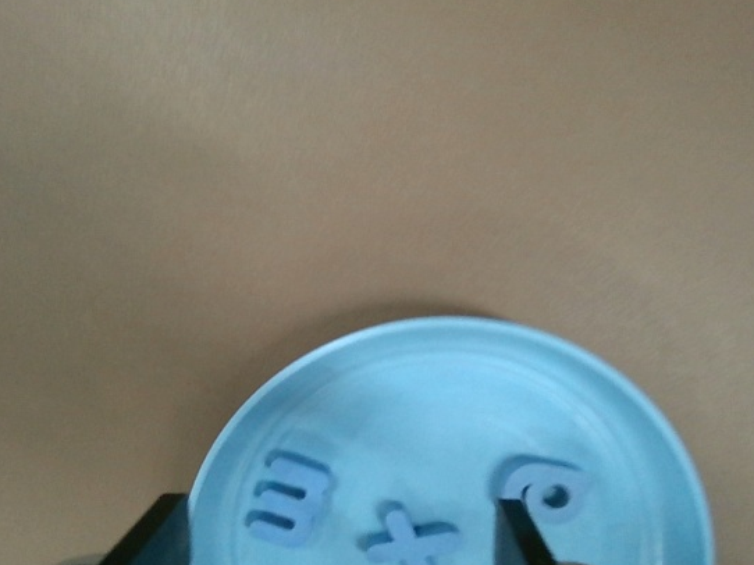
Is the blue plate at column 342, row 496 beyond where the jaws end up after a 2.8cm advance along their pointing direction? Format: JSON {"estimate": true}
